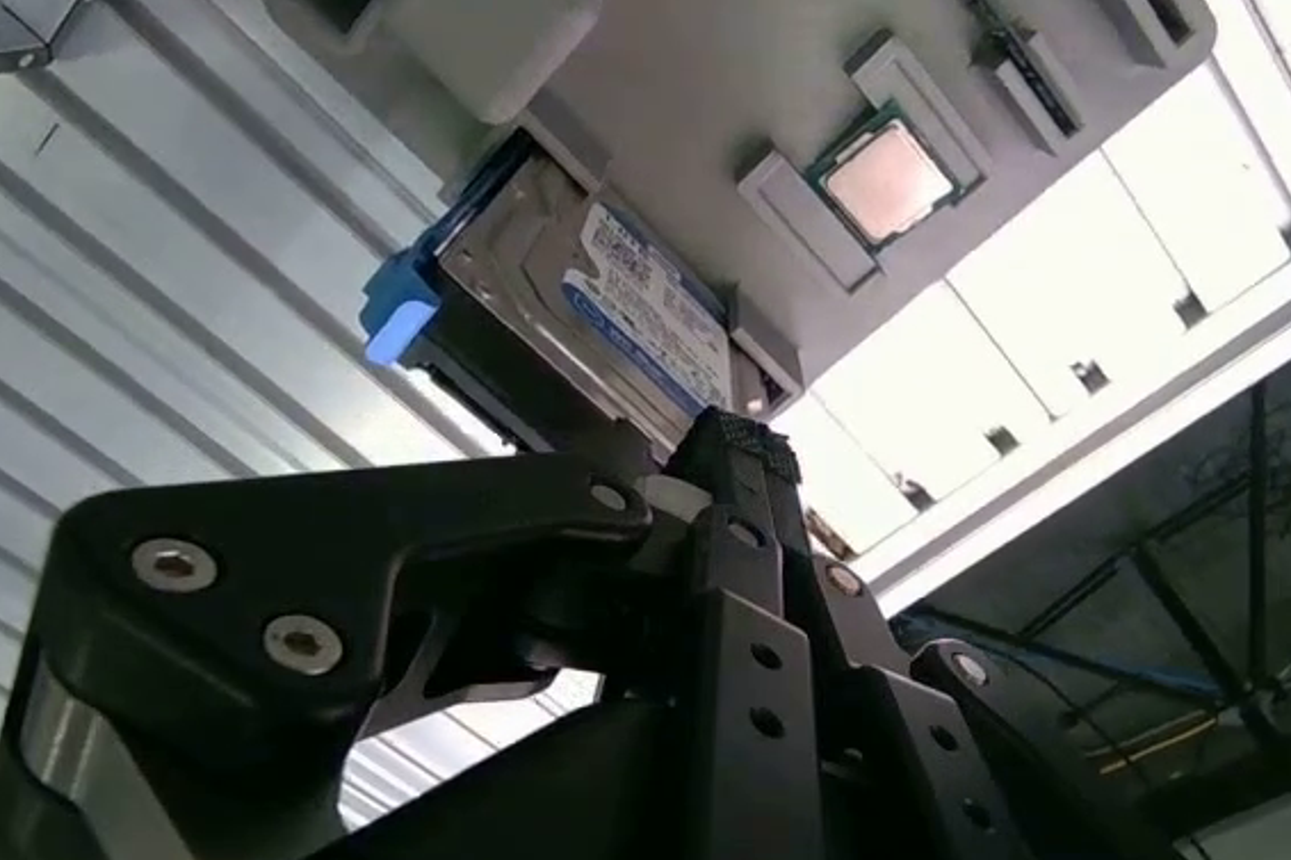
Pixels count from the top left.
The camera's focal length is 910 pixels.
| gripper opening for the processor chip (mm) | 30 |
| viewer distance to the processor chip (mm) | 290 |
